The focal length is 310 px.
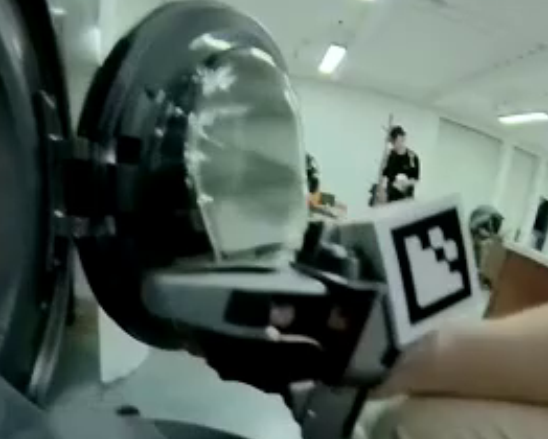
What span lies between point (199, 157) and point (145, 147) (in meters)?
0.055

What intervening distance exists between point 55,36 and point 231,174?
0.725 ft

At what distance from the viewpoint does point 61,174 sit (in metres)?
0.242

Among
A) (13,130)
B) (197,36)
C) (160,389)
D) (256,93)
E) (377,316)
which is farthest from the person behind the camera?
(160,389)

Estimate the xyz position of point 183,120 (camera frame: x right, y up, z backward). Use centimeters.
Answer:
(-8.0, 9.7, -30.0)

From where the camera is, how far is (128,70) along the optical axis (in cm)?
25.9

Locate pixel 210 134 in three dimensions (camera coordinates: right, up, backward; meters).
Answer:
(-0.061, 0.088, -0.330)

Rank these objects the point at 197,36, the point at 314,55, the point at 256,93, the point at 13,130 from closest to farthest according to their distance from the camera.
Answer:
the point at 13,130 → the point at 197,36 → the point at 256,93 → the point at 314,55

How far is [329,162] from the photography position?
5.761 meters

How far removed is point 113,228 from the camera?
280 millimetres

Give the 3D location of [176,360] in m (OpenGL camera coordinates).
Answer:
(-0.232, -0.353, -0.716)

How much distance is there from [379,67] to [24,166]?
5.679 m

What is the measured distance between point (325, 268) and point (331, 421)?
97mm

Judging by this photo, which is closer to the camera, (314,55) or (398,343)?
(398,343)

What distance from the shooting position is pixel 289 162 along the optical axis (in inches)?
20.43

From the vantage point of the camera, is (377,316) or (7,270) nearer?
(377,316)

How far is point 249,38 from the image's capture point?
410 mm

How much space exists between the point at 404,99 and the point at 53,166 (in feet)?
21.253

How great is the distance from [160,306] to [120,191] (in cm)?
15.3

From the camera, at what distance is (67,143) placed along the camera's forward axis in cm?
23.2

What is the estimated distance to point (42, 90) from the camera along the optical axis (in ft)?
0.717

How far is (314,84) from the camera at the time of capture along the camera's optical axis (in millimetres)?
5768

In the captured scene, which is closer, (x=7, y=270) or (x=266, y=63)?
(x=7, y=270)
